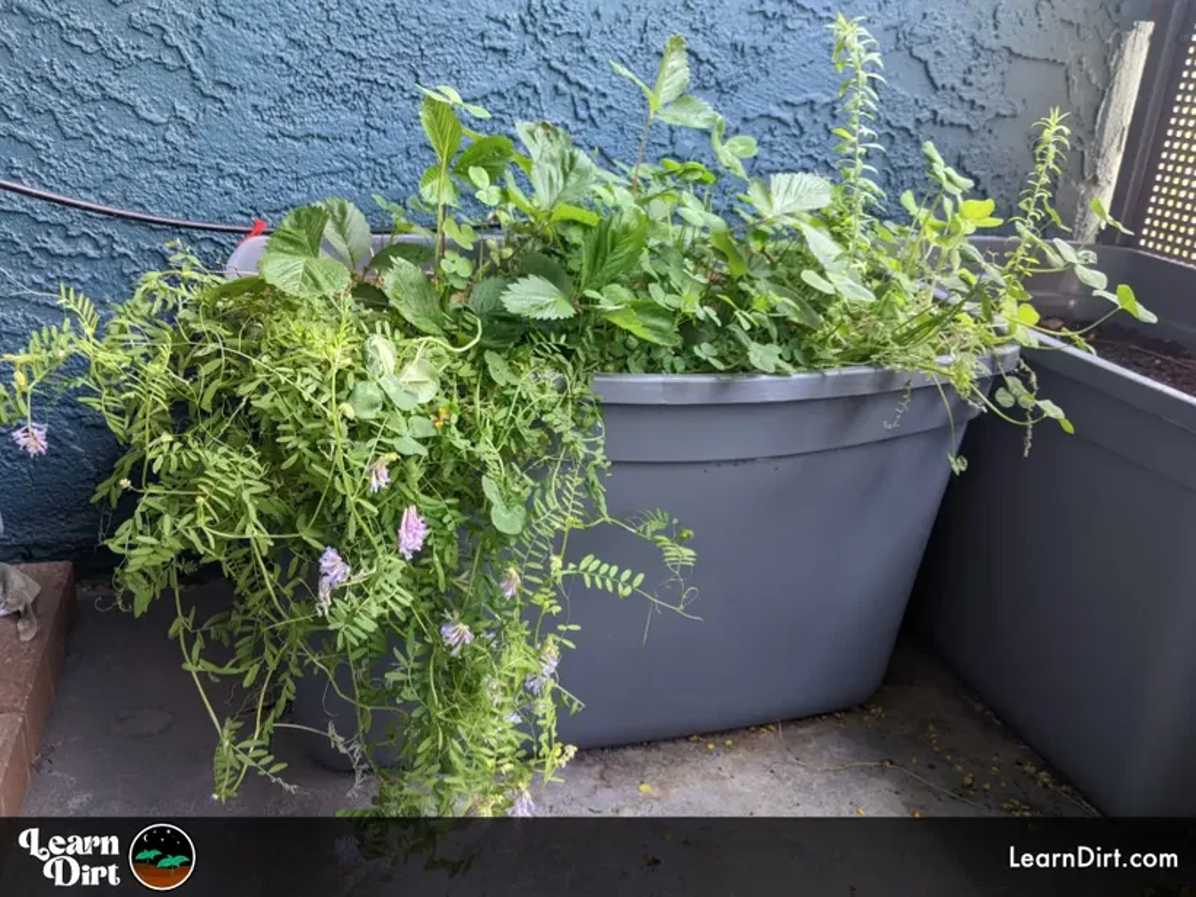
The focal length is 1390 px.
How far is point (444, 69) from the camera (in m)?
1.541
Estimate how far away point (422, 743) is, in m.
1.168
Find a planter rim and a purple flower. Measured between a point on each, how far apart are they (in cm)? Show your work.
Planter rim: at (772, 385), depth ≈ 125.9 cm
Purple flower: at (330, 578), depth ≈ 109.0 cm
Difference in the image plane ≈ 40.1 cm
Depth difference = 125.9 − 109.0 = 16.9 cm
Total distance = √(difference in the image plane² + depth difference²) = √(40.1² + 16.9²) = 43.5 cm
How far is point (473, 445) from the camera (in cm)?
114.9
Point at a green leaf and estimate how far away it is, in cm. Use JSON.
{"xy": [302, 257], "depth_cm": 116.9}
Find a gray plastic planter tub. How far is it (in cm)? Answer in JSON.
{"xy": [756, 544], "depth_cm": 136.3}
